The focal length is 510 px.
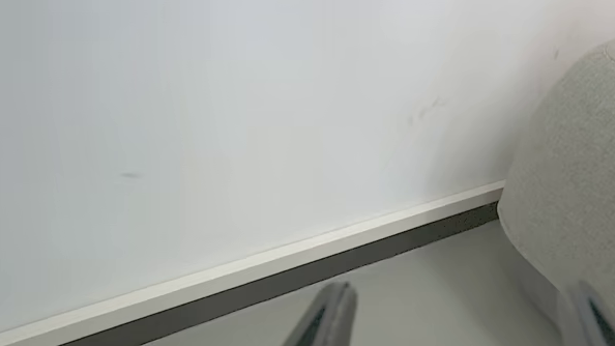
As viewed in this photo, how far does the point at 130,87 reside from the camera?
0.426 m

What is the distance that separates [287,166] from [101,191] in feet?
0.519

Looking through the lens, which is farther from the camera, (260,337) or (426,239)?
(426,239)

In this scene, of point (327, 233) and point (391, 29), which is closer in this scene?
point (391, 29)

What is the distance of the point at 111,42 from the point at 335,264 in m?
0.338

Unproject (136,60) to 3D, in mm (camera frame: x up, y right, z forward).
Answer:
(78, -118, 420)

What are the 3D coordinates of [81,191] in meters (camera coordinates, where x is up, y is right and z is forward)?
(-0.017, -0.172, 0.453)

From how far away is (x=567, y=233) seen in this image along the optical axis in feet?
1.485

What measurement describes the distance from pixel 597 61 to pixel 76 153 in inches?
17.53

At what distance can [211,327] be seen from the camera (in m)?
0.575

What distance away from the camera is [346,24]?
1.546ft

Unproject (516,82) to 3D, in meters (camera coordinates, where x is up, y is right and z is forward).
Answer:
(0.114, 0.250, 0.599)

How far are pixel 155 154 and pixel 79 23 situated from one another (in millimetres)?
111

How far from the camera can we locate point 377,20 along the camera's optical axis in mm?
482

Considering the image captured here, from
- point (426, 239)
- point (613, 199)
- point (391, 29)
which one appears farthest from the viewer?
point (426, 239)

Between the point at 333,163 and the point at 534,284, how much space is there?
10.30 inches

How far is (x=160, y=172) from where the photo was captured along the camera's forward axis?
0.472 m

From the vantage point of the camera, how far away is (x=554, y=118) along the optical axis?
46.5cm

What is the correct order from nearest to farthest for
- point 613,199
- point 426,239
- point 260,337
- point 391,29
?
point 613,199
point 391,29
point 260,337
point 426,239

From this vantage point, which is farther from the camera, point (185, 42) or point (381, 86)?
point (381, 86)

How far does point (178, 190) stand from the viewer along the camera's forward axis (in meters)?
0.487

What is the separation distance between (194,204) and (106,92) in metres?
0.124

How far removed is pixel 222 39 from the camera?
0.435m
